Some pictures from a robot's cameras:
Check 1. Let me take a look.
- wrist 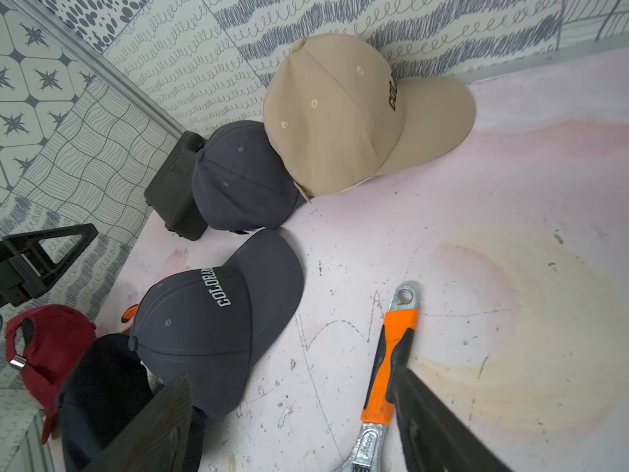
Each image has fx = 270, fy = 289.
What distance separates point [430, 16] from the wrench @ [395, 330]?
0.34 m

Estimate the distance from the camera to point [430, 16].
0.33 m

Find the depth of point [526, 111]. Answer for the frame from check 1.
0.30 m

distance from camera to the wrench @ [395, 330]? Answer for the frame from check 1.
0.26 m

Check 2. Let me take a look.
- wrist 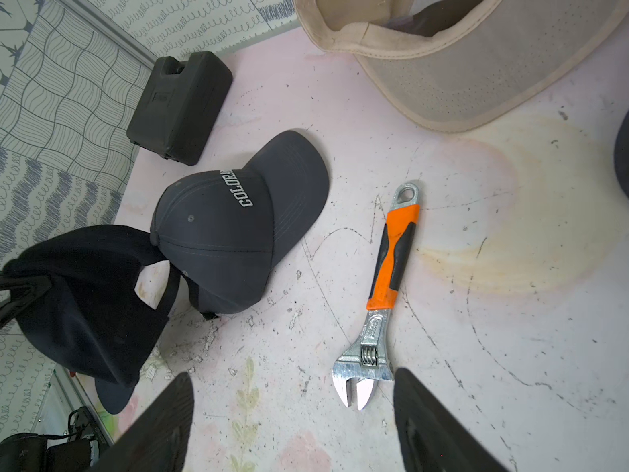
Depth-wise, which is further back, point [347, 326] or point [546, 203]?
Point [347, 326]

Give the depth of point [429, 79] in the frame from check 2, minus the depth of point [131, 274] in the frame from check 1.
-0.34 m

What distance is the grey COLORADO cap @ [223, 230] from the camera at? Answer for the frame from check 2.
0.29 m

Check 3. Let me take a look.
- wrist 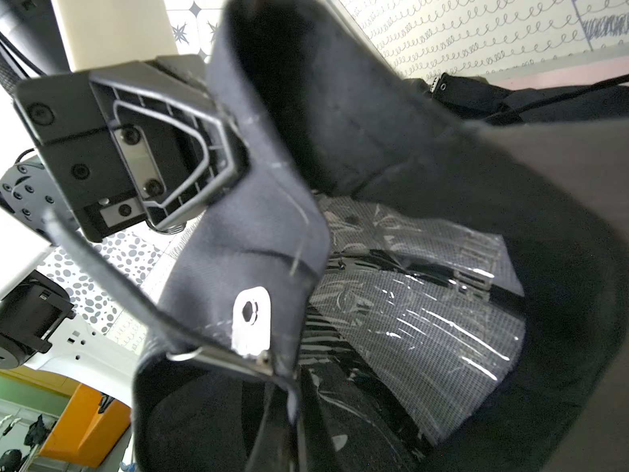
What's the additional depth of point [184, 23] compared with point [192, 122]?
0.47 m

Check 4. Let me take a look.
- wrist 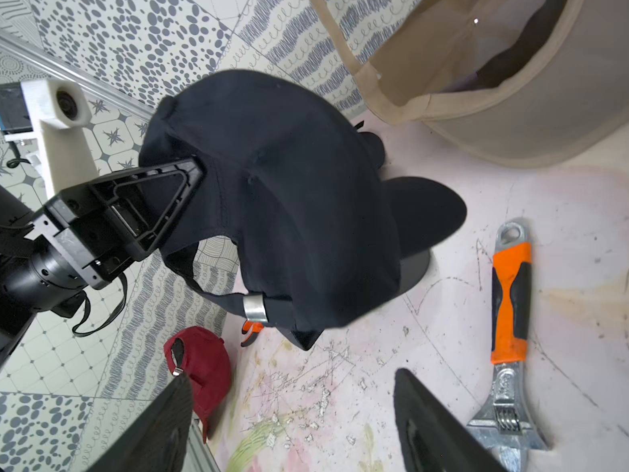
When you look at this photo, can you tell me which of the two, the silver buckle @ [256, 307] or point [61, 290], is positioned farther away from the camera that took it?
Point [61, 290]

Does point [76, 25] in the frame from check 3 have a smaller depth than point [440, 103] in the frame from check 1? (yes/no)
Yes

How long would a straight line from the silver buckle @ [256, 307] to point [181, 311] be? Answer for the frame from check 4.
0.68 m

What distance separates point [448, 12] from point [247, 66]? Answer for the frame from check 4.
0.36 m

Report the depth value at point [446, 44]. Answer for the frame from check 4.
0.38 m

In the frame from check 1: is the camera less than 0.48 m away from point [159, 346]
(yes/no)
Yes

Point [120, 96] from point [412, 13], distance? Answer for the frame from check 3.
0.60 m

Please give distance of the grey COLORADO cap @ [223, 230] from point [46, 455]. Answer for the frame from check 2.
0.45 m

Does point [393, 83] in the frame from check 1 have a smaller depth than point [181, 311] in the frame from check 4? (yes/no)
Yes

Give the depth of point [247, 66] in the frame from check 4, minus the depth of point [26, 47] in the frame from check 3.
0.39 m

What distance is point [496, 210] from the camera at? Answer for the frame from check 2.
0.24 m

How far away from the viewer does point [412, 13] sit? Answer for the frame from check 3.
0.52 m

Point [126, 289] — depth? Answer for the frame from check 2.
0.29 m

